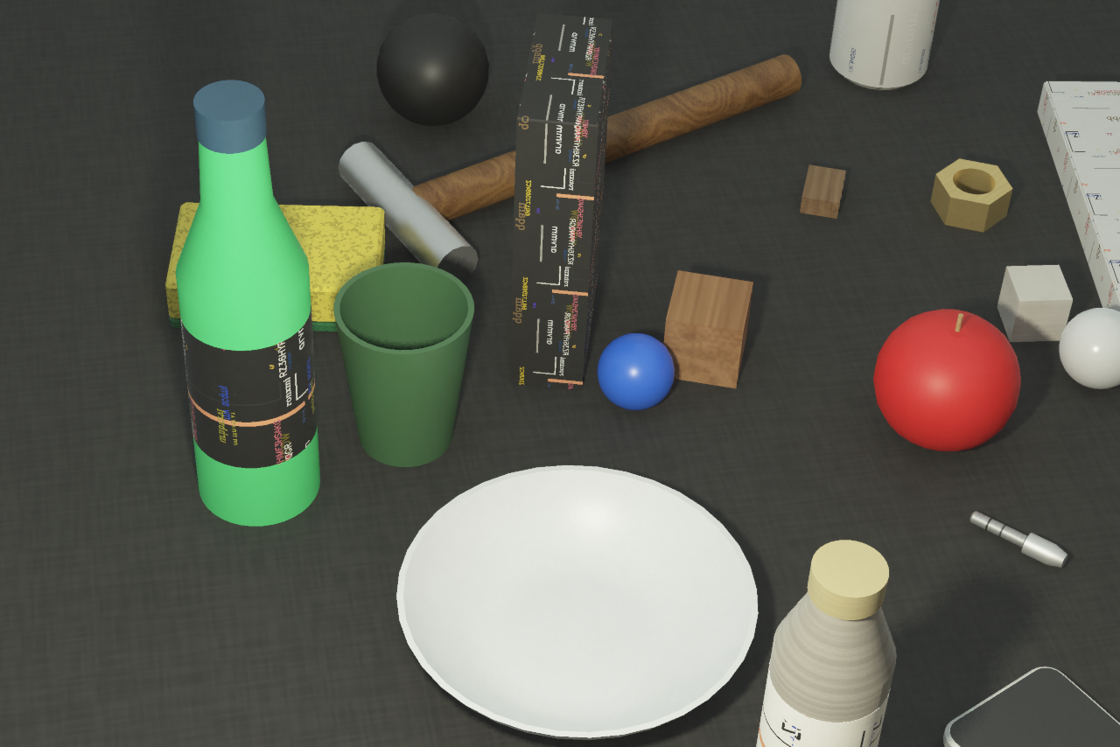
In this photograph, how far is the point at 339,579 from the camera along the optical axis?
1027mm

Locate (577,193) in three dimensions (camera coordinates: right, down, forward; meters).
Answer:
(0.009, -0.087, 1.042)

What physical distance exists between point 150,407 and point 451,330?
164 mm

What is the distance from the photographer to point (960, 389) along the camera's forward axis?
106.0 cm

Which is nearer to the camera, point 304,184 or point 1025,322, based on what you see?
point 1025,322

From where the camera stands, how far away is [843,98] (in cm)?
133.4

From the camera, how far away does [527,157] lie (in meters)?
1.031

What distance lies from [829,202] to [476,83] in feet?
0.713

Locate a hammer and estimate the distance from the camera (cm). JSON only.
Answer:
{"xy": [494, 176], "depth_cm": 122.5}

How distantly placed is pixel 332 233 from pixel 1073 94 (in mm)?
465

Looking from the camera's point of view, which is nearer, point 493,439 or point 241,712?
point 241,712

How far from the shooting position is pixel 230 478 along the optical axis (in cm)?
102.9

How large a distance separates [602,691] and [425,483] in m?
0.158

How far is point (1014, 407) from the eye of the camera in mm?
1086

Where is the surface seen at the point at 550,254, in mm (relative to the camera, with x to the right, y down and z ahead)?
(-5, -59, 1069)

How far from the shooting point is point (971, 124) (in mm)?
1319

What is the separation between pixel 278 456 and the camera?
1022mm

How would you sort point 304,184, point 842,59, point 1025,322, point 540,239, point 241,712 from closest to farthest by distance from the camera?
point 241,712 → point 540,239 → point 1025,322 → point 304,184 → point 842,59
